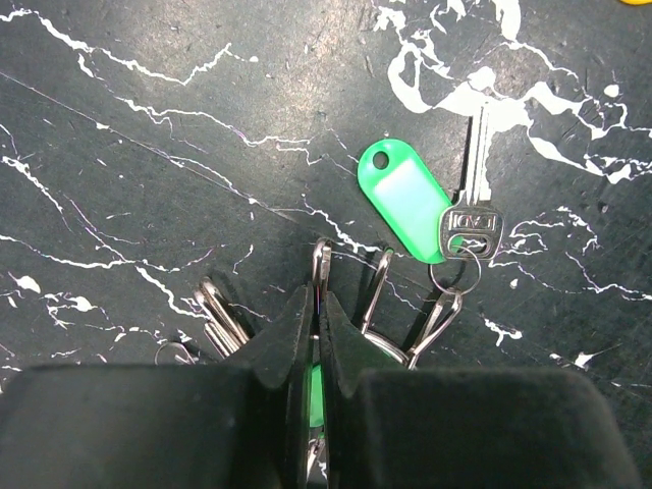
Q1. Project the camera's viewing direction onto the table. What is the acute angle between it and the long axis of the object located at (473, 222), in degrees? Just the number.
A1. 0

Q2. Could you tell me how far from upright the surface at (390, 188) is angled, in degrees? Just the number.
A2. 87

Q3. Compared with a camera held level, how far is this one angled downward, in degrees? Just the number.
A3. 77

